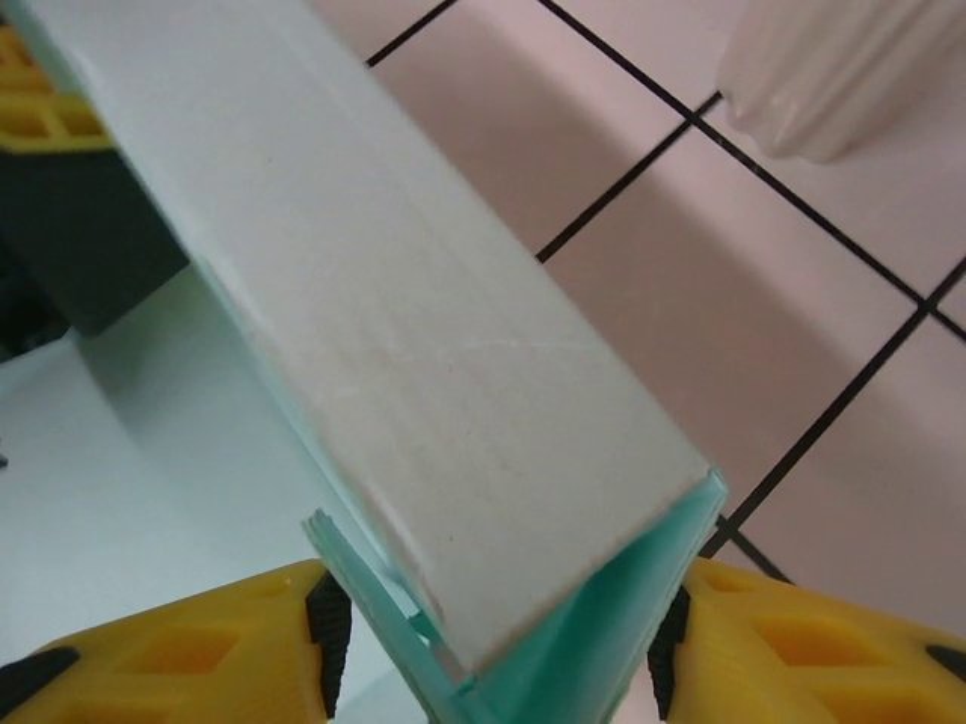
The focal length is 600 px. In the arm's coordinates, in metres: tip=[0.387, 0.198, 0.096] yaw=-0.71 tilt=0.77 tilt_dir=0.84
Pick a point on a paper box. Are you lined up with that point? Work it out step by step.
Paper box: at (423, 349)
Where the gripper would land if lowered straight down: (495, 588)
Error right in the picture ≈ -0.009 m
Error up in the picture ≈ 0.030 m
Picture right, in the arm's axes = (cos(yaw), sin(yaw)) = (cos(-0.71), sin(-0.71)) = (0.758, -0.652)
Picture up, in the arm's axes = (-sin(yaw), cos(yaw)) = (0.652, 0.758)
Move = error right × picture right + error up × picture up = -0.009 × (0.758, -0.652) + 0.030 × (0.652, 0.758) = (0.013, 0.029) m
Target = tip + move = (0.387, 0.198) + (0.013, 0.029) = (0.400, 0.227) m
Length of the move = √(0.013² + 0.029²) = 0.032 m
Lined up (within 0.02 m)? 0.032 ≥ 0.02, so no
